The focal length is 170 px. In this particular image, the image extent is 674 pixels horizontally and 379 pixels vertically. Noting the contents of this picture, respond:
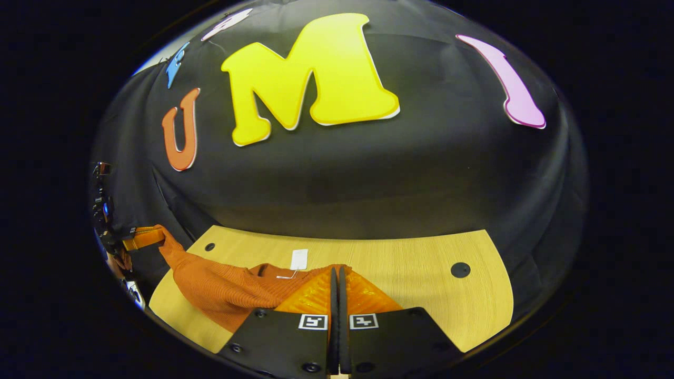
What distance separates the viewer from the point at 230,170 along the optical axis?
397 millimetres

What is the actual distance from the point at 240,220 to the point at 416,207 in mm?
572

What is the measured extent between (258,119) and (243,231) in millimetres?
517

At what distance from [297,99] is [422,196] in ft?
1.17

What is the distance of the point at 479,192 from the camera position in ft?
1.02

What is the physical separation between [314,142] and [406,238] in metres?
0.38

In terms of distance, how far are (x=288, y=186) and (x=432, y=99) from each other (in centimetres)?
38.4

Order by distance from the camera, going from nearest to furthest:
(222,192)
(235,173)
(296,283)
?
(296,283) → (235,173) → (222,192)

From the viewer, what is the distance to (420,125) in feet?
0.88

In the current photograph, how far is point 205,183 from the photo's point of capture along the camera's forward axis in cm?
44.6

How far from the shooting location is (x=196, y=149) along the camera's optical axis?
1.235ft

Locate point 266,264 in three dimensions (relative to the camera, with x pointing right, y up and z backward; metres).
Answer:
(-0.207, -0.231, -0.422)

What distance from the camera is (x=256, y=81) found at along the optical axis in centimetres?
26.1

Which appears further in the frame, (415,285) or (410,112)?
(415,285)

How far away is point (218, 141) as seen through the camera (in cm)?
35.4

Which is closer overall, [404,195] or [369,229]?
[404,195]

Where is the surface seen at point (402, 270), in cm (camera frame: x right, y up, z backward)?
(15.7, -21.1, -35.4)

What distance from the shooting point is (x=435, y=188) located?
0.34m

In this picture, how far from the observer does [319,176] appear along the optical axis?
1.210 feet

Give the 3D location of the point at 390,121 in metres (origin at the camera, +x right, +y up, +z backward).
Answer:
(0.099, 0.153, -0.276)

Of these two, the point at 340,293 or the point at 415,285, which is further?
the point at 415,285

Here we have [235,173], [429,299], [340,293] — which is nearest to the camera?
[340,293]

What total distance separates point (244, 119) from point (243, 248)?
18.85 inches
